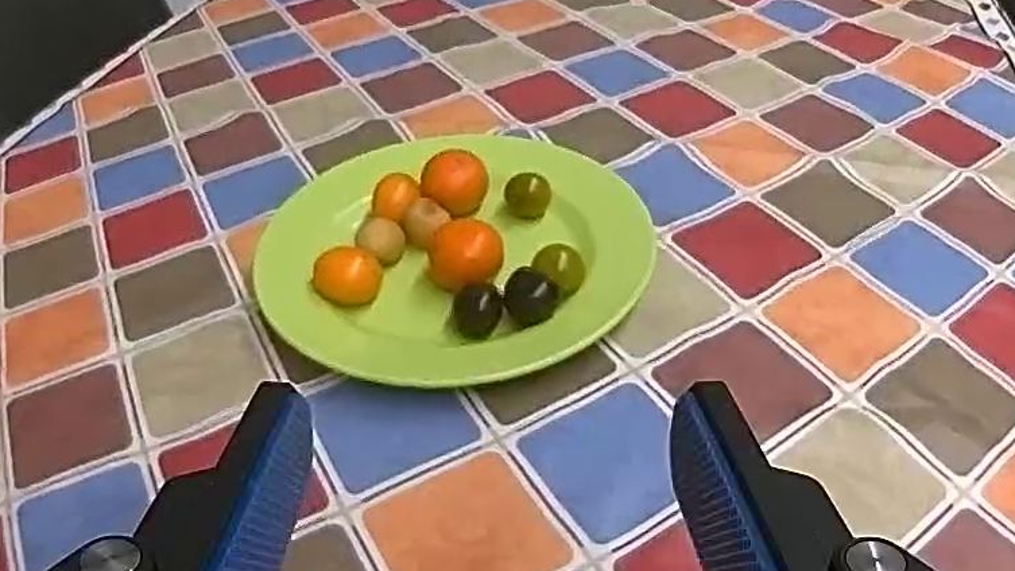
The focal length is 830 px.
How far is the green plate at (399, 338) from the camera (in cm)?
45.0
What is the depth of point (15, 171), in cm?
59.9
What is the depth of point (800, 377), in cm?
37.7
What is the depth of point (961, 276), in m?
0.427
